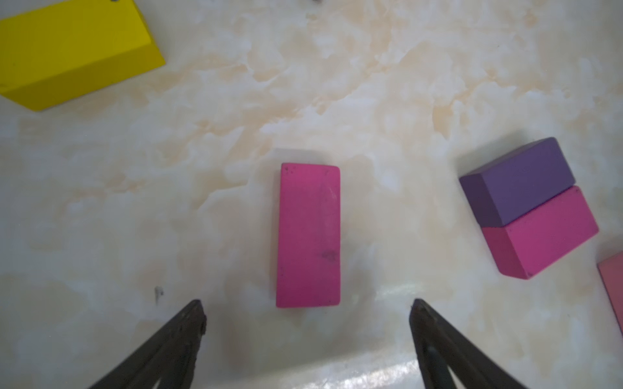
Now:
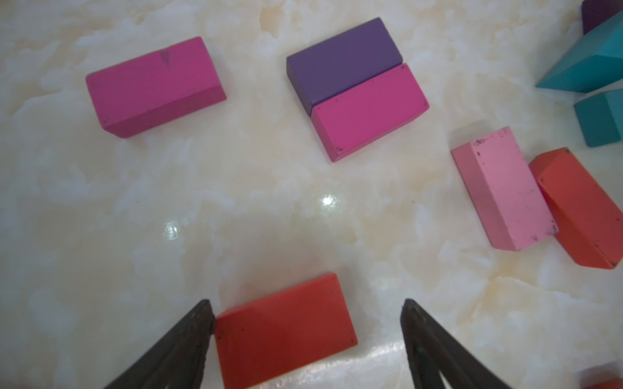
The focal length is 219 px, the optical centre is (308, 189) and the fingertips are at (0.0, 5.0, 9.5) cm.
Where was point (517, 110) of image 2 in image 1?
out of view
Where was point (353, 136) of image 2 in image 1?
[540, 261]
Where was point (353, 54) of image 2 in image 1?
[535, 175]
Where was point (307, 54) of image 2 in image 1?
[498, 173]
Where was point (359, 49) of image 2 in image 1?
[540, 170]
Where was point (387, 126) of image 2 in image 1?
[567, 251]
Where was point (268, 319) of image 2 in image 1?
out of view
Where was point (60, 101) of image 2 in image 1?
[246, 196]
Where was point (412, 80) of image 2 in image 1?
[584, 205]
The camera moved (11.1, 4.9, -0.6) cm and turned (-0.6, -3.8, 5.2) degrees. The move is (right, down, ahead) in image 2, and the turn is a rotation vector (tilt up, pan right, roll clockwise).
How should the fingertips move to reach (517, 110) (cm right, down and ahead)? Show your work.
In image 1: out of view, so can't triangulate
Depth: about 14.2 cm
Right of the camera: about 13.6 cm
Down from the camera: about -4.8 cm
Offset = (right, down, depth) - fingertips = (13.6, -4.8, 14.2) - (0.0, 5.0, 9.5) = (13.6, -9.8, 4.7) cm
Would closing now pinch that exact spot? no
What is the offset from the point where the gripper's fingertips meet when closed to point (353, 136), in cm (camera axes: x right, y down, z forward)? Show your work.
In image 1: (540, 261)
Lens distortion: small
With the camera's turn undone = (540, 261) rotated by (0.6, 3.8, -5.2) degrees = (579, 240)
Disparity in x = 579 - 353 = 226 px
Pixels from centre = 579 - 308 = 271 px
Depth = (focal length * move right - pixels from centre * move ahead) / disparity = (219 * 11.1 - 271 * (-0.6)) / 226 = (2430.9 - (-162.6)) / 226 = 2593.5 / 226 = 11.5 cm
Right of the camera: about 2.3 cm
Down from the camera: about -2.6 cm
Offset = (right, down, depth) - fingertips = (2.3, -2.6, 11.5) - (0.0, 5.0, 9.5) = (2.3, -7.6, 2.0) cm
Would closing now pinch that exact spot? no
